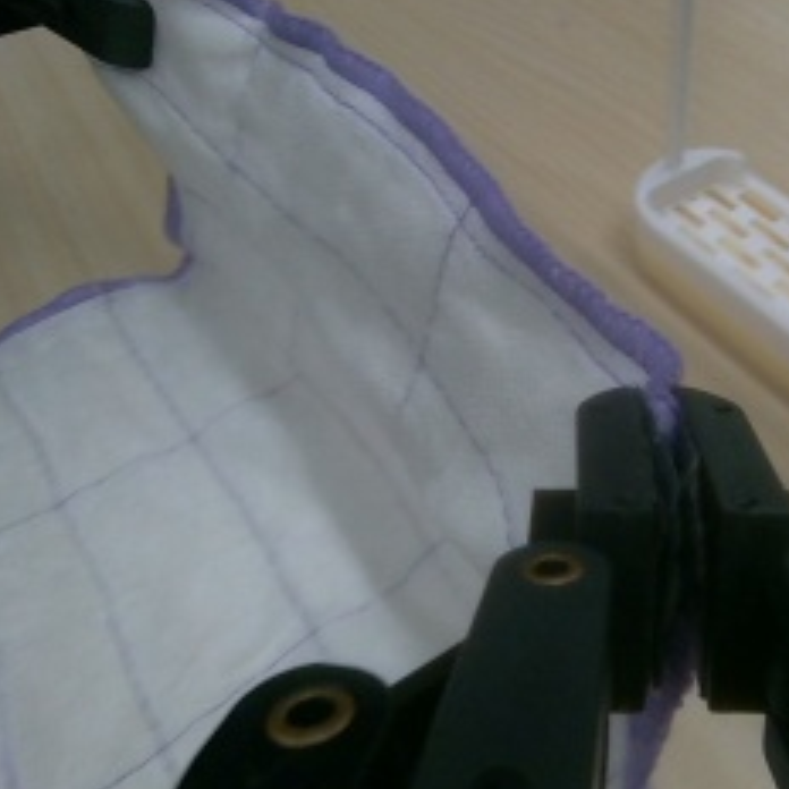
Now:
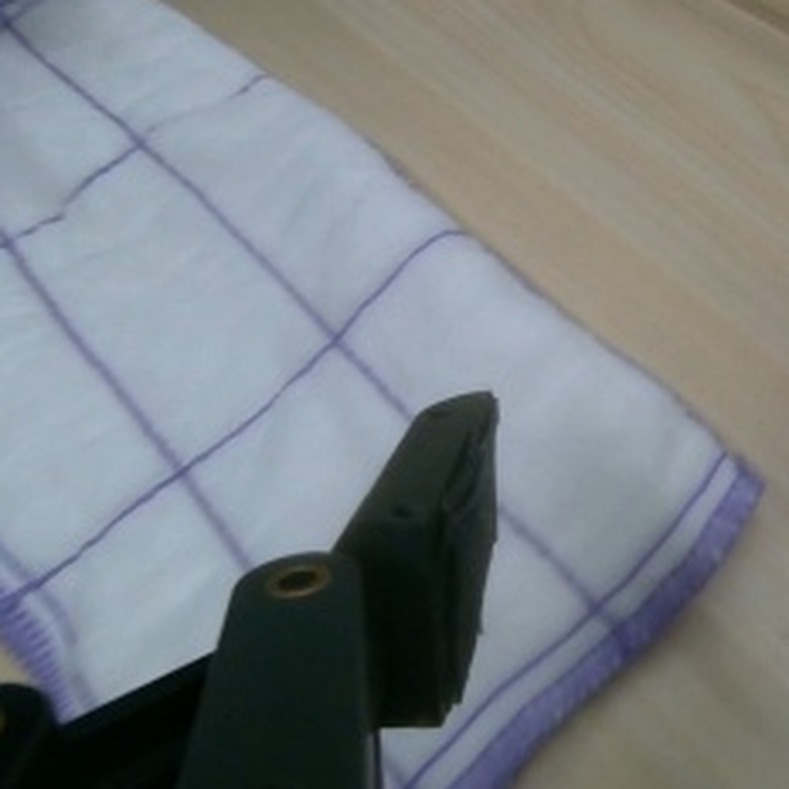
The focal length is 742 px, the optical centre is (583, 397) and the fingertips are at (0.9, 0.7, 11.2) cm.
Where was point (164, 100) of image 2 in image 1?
[216, 395]
